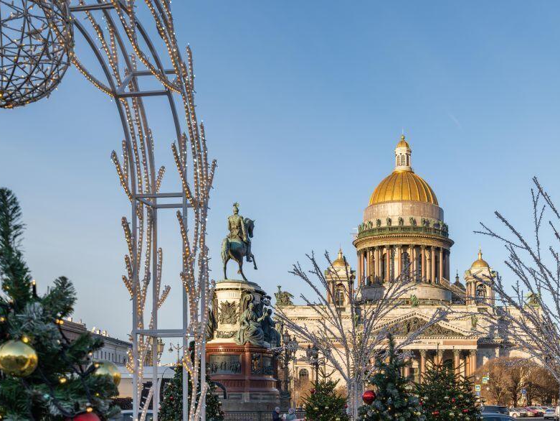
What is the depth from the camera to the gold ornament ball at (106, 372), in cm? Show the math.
Edge pixels: (94, 364), (121, 377)
Physical size parallel to the image plane: about 21.0 cm
Apparent size = sqrt((121 - 94)^2 + (377 - 364)^2) = 30 px
Focal length: about 840 px
Distance from the camera = focal length * physical size / apparent size = 840 * 21.0 / 30 = 588.0 cm
